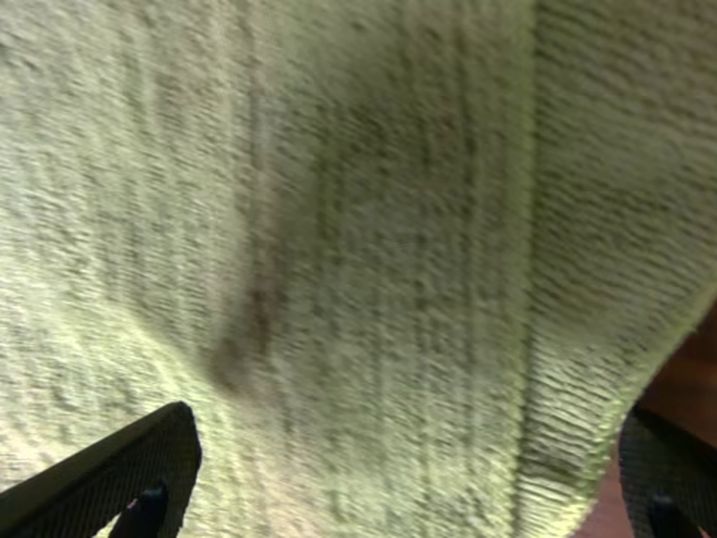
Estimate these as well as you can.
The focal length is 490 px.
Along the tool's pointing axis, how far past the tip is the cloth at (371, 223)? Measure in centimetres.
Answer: 1.5 centimetres
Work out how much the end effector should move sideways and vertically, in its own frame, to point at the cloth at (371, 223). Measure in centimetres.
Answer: 0.6 centimetres left; 4.1 centimetres up
